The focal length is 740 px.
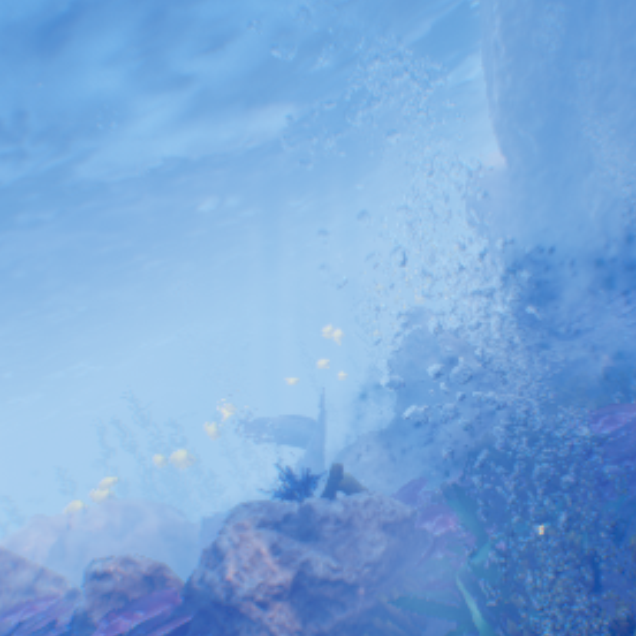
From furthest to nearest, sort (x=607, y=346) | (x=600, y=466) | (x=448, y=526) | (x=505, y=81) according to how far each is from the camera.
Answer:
(x=505, y=81) → (x=607, y=346) → (x=600, y=466) → (x=448, y=526)

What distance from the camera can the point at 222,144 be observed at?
25.2 metres

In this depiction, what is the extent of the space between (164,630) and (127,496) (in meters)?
13.4

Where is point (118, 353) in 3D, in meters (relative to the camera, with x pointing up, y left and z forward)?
(-2.91, 13.92, 55.35)

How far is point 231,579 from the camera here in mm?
7936

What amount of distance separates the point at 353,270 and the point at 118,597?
47968mm

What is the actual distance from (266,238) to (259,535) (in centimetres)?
3342

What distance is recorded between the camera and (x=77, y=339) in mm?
44336

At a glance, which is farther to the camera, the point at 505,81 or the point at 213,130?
the point at 213,130

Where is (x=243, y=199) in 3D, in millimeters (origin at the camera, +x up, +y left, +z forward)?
(4769, 2883, 32130)

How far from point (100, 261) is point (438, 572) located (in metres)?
25.9

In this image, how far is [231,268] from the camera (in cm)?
4448

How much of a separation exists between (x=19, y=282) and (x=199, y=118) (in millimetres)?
11458

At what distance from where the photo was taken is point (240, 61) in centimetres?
2019

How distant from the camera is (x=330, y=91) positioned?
81.4 ft

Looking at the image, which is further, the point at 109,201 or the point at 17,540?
the point at 109,201

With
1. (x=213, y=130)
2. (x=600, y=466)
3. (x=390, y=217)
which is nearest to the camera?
(x=600, y=466)

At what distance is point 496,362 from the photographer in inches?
749

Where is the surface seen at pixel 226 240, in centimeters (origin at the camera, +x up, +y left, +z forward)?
(357, 419, 3769)

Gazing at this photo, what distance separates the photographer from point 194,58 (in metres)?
19.1

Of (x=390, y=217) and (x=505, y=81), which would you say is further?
(x=390, y=217)

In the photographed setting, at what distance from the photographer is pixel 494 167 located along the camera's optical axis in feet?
78.2

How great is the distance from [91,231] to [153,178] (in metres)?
3.81
